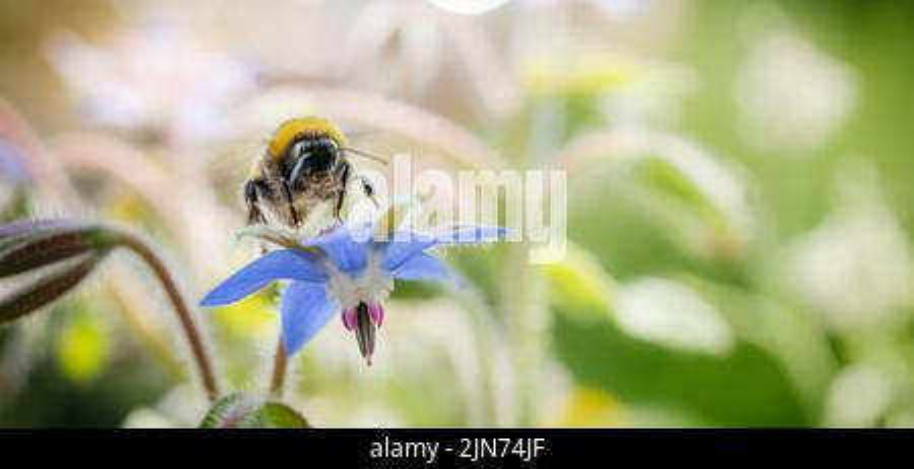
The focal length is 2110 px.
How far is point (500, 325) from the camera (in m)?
0.219
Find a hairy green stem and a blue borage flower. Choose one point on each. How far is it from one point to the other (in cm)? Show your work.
Hairy green stem: pixel (177, 307), depth ≈ 18.1 cm
Blue borage flower: pixel (344, 277), depth ≈ 17.1 cm
Difference in the image plane ≈ 1.5 cm
Depth difference = 18.1 − 17.1 = 1.0 cm
Distance = √(difference in the image plane² + depth difference²) = √(1.5² + 1.0²) = 1.8 cm
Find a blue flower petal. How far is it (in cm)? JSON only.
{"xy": [265, 277], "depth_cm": 16.4}
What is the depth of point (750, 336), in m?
0.248
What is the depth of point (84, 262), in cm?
18.1
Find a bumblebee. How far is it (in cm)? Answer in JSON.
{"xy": [301, 173], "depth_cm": 17.8}
